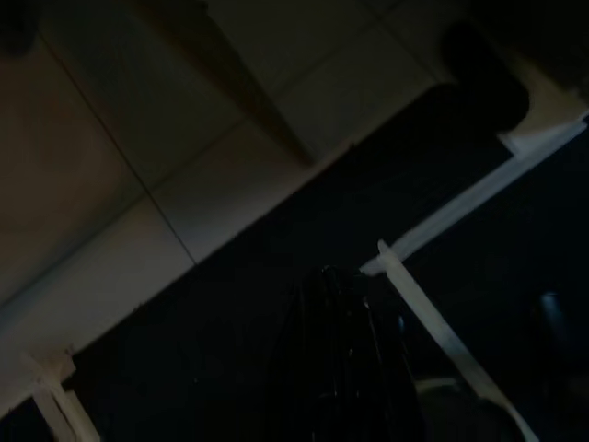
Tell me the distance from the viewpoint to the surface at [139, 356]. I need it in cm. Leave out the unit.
58.4
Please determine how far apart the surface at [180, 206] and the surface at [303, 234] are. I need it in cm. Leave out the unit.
20.8
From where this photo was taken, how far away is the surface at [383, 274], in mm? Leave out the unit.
560
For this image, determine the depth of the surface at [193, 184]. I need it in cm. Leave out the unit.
61.6
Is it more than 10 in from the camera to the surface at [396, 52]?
yes
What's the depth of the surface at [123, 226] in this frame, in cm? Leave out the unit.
62.4
